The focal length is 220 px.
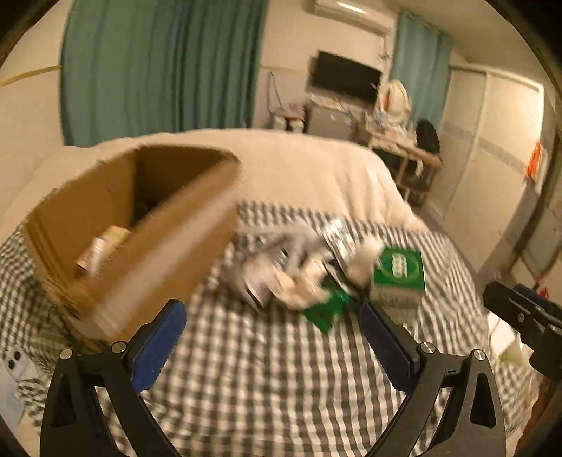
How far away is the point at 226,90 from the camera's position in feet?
5.94

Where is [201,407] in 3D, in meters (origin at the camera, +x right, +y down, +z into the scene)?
(-0.075, 0.173, 0.163)

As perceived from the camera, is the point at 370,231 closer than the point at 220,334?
No

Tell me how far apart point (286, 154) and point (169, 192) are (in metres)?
0.33

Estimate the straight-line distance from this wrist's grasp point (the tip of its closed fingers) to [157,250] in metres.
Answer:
0.10

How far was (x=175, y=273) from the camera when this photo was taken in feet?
0.64

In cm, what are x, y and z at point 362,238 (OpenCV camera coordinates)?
(17.1, -0.3, 39.3)

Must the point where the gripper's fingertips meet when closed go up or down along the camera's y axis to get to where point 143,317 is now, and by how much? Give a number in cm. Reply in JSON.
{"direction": "down", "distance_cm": 3.3}

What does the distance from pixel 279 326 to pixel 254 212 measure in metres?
0.23

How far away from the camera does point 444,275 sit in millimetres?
327

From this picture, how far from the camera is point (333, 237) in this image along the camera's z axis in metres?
0.33

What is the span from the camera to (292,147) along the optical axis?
57.0 centimetres

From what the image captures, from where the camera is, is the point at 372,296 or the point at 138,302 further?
the point at 372,296

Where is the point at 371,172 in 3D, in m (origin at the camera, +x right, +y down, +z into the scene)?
(0.292, -0.202, 0.581)

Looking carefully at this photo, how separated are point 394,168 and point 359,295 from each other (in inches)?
74.81

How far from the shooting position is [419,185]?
5.298ft

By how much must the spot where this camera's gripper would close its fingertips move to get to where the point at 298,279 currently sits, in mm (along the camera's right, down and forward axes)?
(29, 13, 126)

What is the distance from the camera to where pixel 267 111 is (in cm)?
195.2

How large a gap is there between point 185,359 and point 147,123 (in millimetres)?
1969

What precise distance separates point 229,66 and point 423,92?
2174mm

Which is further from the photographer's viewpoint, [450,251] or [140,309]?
[450,251]

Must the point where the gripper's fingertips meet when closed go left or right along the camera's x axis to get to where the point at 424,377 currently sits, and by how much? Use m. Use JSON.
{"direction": "right", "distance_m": 0.050}

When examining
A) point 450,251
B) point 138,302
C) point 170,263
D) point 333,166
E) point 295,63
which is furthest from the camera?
point 295,63

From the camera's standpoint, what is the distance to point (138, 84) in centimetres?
109.8

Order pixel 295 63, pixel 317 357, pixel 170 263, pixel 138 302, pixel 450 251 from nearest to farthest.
pixel 138 302
pixel 170 263
pixel 317 357
pixel 450 251
pixel 295 63

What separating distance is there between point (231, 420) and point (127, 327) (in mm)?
139

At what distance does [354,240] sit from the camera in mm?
387
